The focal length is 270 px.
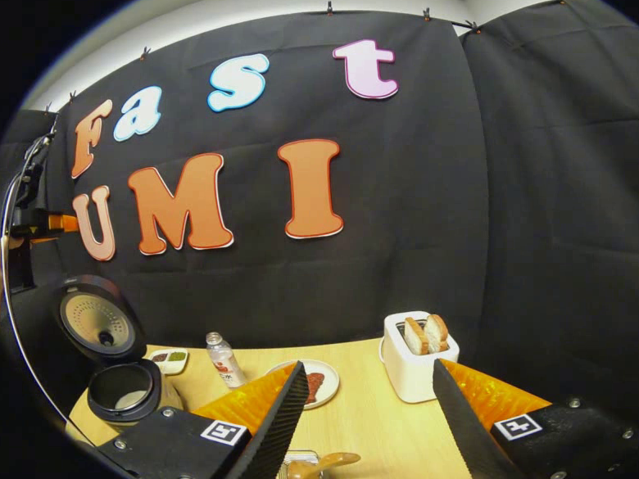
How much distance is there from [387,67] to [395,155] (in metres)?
0.355

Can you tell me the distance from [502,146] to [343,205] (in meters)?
0.560

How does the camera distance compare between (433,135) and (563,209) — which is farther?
(433,135)

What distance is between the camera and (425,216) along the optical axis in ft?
2.431

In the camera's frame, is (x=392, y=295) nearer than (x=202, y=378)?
No

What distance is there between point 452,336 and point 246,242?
81.6 centimetres

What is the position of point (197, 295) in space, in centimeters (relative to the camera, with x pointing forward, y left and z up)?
(78.3, 41.2, -20.4)

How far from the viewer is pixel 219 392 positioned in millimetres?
543

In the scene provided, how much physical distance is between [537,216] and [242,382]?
951 mm

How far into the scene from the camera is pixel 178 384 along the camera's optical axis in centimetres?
57.1

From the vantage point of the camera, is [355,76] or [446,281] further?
[446,281]

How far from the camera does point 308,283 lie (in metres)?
0.780

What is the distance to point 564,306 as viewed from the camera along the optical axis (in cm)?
43.5

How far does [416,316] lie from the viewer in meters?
0.539

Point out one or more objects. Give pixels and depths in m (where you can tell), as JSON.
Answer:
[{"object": "white toaster", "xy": [411, 376], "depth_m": 0.402}, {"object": "pot", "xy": [124, 395]}, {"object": "wire chopstick holder", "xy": [301, 476]}, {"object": "rice cooker", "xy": [117, 358]}, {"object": "small bottle", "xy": [222, 358], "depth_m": 0.530}, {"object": "wooden table", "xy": [371, 431], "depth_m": 0.369}]

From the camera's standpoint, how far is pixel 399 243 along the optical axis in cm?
75.8

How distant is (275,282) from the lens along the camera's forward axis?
77.7cm

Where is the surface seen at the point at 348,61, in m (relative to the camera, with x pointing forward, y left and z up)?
(0.638, -0.058, 0.642)
